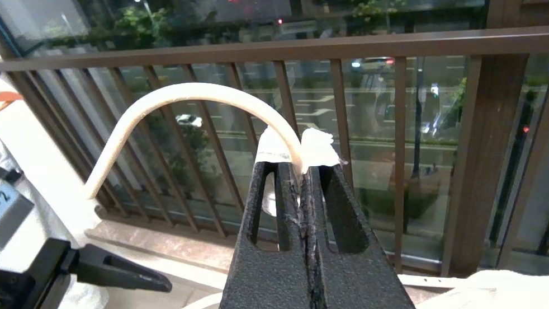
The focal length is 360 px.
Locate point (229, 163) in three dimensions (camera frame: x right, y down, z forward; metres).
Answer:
(-0.150, 0.028, 1.205)

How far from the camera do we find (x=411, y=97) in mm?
755

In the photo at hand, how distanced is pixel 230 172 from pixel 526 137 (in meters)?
0.82

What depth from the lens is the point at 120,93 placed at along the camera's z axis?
1.07 meters

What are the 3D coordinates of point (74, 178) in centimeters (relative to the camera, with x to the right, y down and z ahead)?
(-86.8, 10.5, 154.7)

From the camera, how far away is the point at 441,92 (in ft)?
2.38

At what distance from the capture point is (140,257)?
1.69m

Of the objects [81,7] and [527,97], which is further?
[81,7]

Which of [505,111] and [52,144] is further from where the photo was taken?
[52,144]

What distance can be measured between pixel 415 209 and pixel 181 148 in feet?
2.48

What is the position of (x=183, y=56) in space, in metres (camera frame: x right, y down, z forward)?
(-0.207, -0.224, 0.819)

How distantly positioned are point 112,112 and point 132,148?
22.9cm

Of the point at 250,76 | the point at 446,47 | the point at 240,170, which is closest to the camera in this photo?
the point at 446,47

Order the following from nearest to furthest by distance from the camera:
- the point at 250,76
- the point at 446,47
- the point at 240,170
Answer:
the point at 446,47, the point at 250,76, the point at 240,170

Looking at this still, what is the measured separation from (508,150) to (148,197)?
4.328ft

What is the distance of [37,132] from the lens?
1.39 m

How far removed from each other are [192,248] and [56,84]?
803 mm

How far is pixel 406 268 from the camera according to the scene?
1.08m

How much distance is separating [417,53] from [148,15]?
0.62 m

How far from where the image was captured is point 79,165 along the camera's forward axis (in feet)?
4.88

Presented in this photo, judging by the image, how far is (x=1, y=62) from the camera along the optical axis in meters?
1.15

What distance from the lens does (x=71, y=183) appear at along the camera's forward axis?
154.0 cm

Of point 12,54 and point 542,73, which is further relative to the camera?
point 12,54
